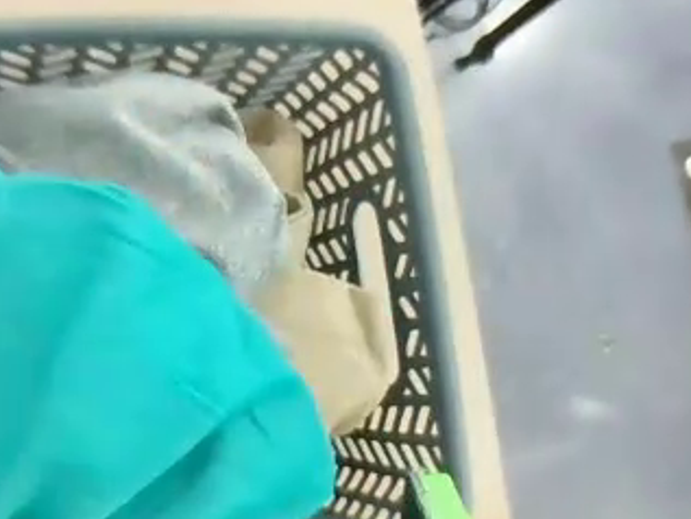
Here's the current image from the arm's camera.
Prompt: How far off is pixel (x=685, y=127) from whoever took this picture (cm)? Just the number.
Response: 199.3

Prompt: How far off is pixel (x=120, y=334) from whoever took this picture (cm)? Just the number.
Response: 19.2

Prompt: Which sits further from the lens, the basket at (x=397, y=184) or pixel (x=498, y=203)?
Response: pixel (x=498, y=203)

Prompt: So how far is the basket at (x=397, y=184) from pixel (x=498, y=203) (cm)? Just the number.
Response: 134.6

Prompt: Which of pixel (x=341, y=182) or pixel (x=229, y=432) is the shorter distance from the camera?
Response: pixel (x=229, y=432)

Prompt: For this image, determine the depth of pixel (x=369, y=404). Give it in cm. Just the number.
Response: 30.2

